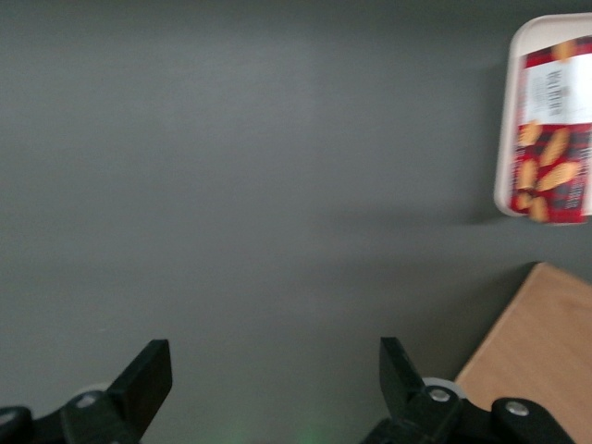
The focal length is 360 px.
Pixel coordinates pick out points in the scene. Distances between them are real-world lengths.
Query: distance between pixel (97, 184) and pixel (557, 30)? Reply in plain English.
Result: Just about 0.695 metres.
Query: Depth reading at pixel (481, 141)? Reply in plain English.
Result: Around 0.514 metres.
Query: What's the camera depth reading for pixel (316, 90)? Reply in plain English.
Result: I'd say 0.511 metres.
Query: Estimate the distance from the camera to pixel (413, 420). Reply in plain English.
Result: The camera is 0.090 metres from pixel (413, 420).
Query: Checking: how far is pixel (481, 141) from pixel (413, 420)? Reply in plain English.
Result: Somewhere around 0.514 metres.
